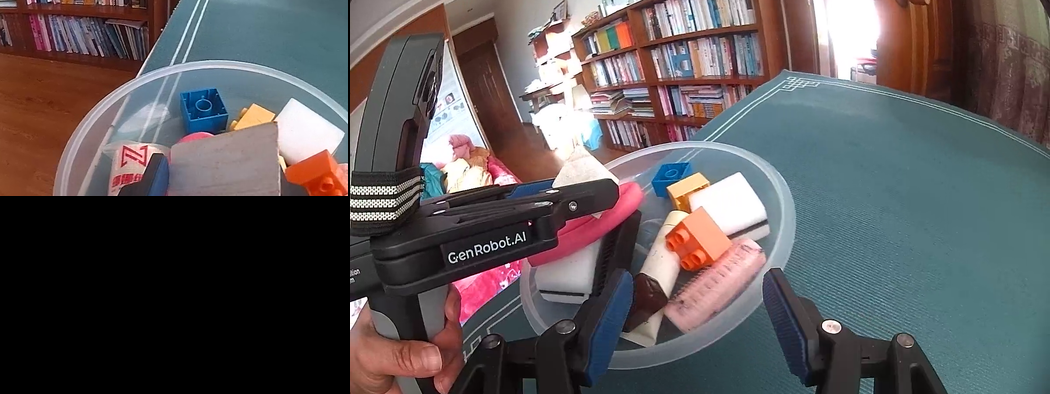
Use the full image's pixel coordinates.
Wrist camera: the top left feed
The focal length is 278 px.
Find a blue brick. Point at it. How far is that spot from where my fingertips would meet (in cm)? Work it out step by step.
Where the fingertips would meet: at (212, 166), depth ≈ 13.1 cm
Blue brick: at (202, 104), depth ≈ 21.7 cm
Ahead = object depth - fingertip depth = 21.7 - 13.1 = 8.6 cm
Right of the fingertips ≈ -0.8 cm
Down from the fingertips ≈ -2.6 cm
Distance = sqrt(ahead^2 + right^2 + down^2) = sqrt(8.6^2 + (-0.8)^2 + (-2.6)^2) = 9.0 cm
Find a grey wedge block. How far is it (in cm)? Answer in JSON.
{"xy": [224, 165], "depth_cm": 10.4}
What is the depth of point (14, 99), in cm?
106.8
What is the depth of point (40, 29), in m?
1.22
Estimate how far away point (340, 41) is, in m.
0.36
